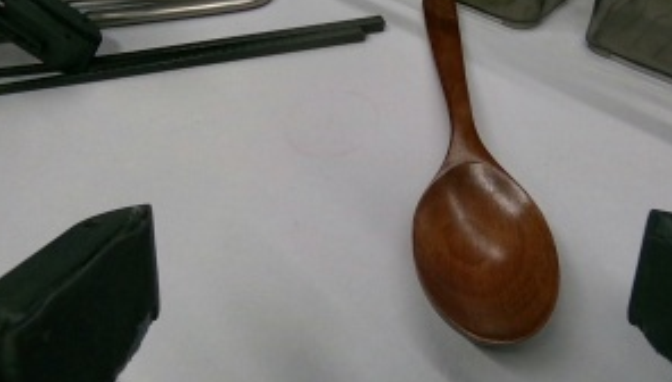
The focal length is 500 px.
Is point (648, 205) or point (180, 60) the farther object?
point (180, 60)

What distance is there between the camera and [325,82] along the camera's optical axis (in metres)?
0.219

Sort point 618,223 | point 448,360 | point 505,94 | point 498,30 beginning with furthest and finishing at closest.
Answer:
point 498,30
point 505,94
point 618,223
point 448,360

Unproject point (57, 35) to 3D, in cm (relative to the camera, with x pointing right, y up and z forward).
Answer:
(-13.4, 7.5, 23.8)

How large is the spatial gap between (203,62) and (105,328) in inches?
7.71

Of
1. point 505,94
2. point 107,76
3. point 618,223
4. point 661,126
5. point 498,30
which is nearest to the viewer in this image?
point 618,223

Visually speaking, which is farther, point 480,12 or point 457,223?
point 480,12

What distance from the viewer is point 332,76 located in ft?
0.727

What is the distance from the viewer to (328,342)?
14.4cm

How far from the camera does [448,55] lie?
21.0 cm

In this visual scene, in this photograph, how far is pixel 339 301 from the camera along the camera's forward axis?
15.2 centimetres

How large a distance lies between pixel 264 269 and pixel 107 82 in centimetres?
14.7

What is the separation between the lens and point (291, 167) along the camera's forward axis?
19.0 cm

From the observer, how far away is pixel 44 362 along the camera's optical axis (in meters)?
0.056

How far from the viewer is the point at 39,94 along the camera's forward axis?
25.0cm

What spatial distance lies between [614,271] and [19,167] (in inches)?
9.24

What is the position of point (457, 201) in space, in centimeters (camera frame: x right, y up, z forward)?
(3.7, -0.3, 15.1)

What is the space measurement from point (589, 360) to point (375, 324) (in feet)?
0.189

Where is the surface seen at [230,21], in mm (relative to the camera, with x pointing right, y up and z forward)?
(-57, 91, 265)

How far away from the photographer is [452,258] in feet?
0.463

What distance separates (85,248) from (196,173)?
13.2 centimetres

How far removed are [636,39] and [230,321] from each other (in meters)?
0.187
